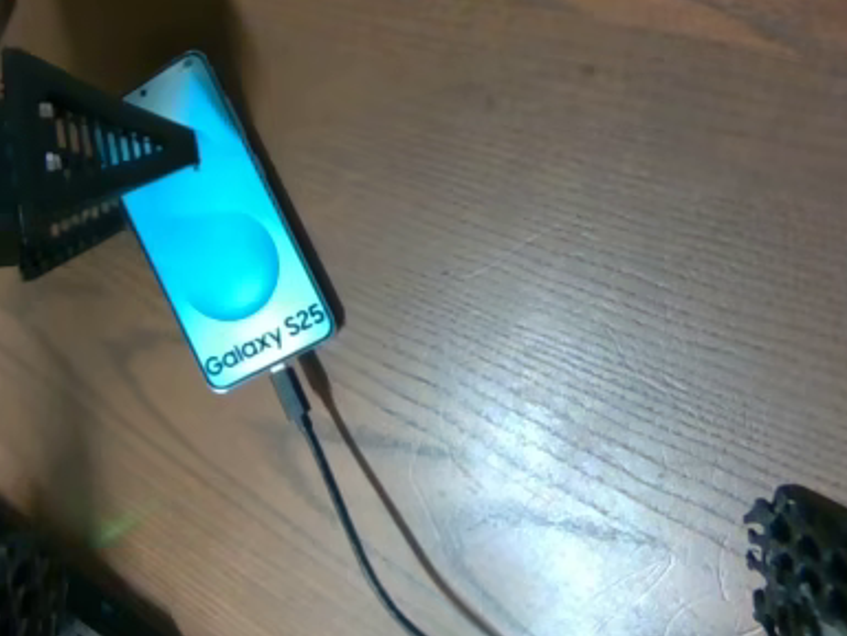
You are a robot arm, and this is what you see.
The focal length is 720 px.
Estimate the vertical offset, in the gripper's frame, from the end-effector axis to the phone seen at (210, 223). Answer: Down by 2.9 cm.
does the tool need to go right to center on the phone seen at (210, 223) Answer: No.
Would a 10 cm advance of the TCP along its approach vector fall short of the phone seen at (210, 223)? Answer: Yes.
